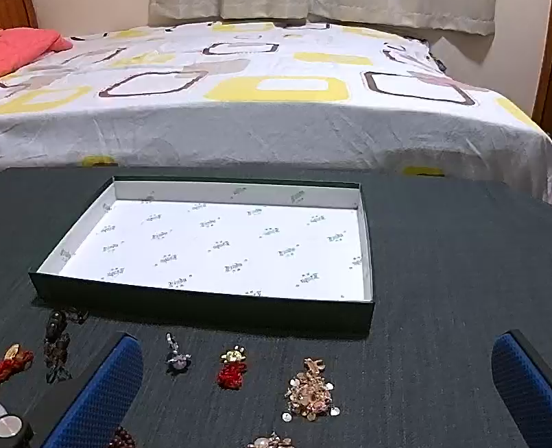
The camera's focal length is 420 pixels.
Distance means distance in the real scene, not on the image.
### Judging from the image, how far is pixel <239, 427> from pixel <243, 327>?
10.0 cm

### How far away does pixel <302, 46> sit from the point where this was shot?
125.0 cm

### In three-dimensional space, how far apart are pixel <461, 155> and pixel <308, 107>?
27.0 cm

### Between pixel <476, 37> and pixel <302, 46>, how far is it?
113.4 cm

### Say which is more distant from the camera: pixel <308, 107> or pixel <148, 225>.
pixel <308, 107>

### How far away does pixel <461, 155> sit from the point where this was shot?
66.0 cm

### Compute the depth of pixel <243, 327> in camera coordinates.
35.8 cm

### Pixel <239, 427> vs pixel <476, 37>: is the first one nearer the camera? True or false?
true

